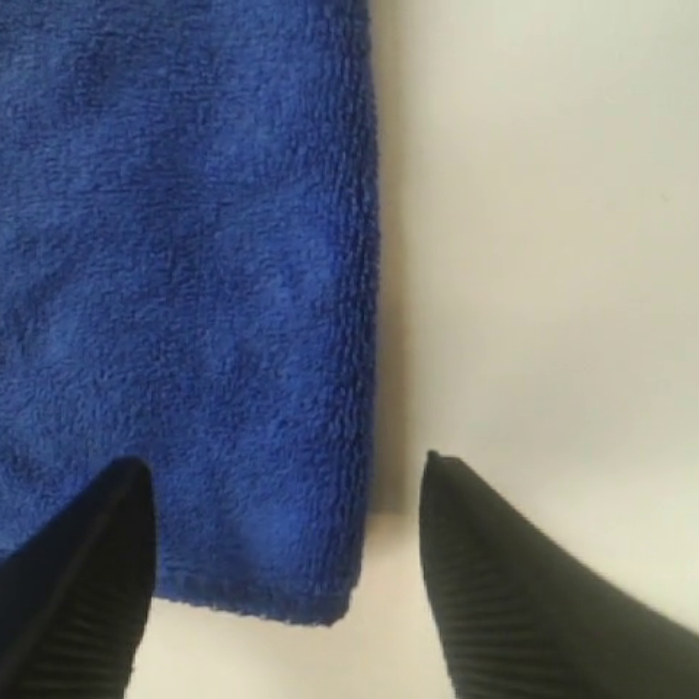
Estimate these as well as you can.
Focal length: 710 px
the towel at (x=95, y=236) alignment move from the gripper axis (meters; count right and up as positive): -0.04, 0.04
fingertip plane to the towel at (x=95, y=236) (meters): 0.03
